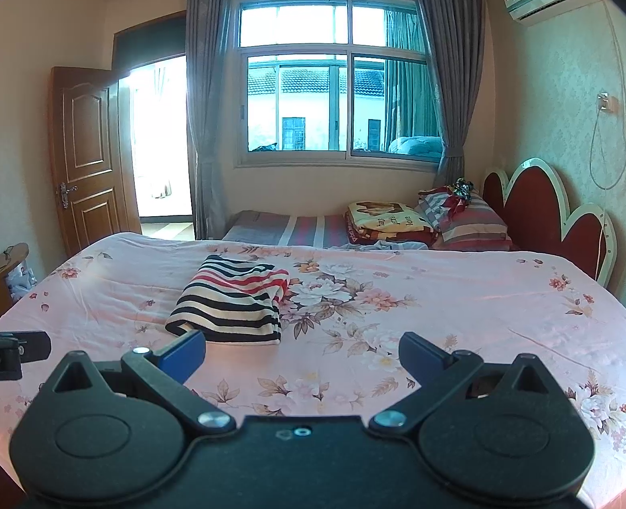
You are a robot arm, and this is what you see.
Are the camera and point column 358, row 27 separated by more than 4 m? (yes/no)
no
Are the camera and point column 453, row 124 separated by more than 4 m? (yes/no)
no
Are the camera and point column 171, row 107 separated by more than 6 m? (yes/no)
no
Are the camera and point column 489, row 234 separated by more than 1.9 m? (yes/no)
no
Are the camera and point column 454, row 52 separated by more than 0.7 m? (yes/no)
yes
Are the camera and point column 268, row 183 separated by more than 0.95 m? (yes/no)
yes
